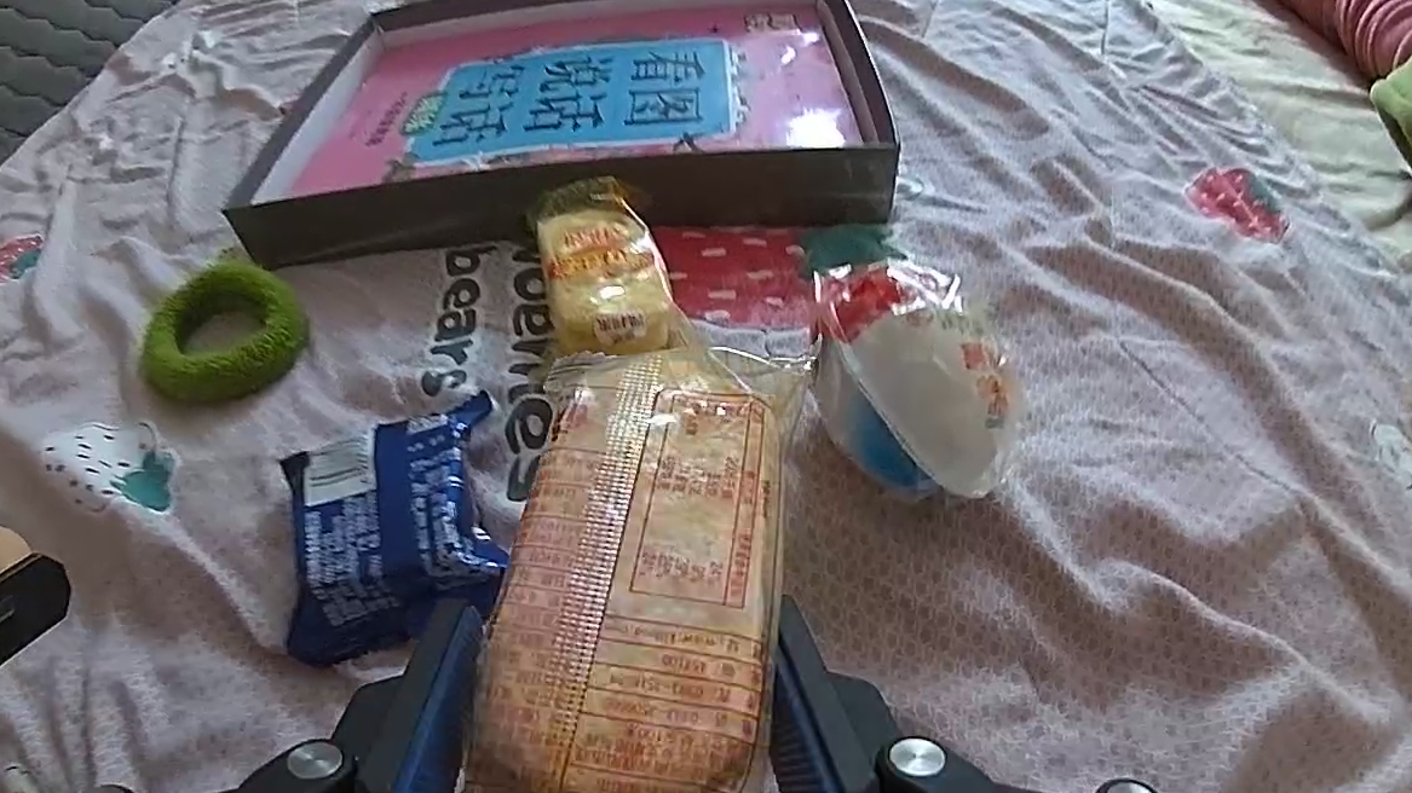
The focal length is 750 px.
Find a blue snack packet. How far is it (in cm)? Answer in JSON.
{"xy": [386, 521], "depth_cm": 18.0}
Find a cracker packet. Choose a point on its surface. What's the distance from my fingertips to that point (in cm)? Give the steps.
Where the fingertips would meet: pixel (625, 631), depth ≈ 12.9 cm
Cracker packet: pixel (615, 767), depth ≈ 8.3 cm
Forward = object depth - fingertip depth = 8.3 - 12.9 = -4.6 cm
Right of the fingertips ≈ -0.2 cm
Down from the fingertips ≈ 0.5 cm
Distance = sqrt(forward^2 + right^2 + down^2) = sqrt((-4.6)^2 + (-0.2)^2 + 0.5^2) = 4.6 cm
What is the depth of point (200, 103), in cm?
44.0
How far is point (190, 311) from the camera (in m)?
0.271
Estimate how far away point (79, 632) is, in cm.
19.4
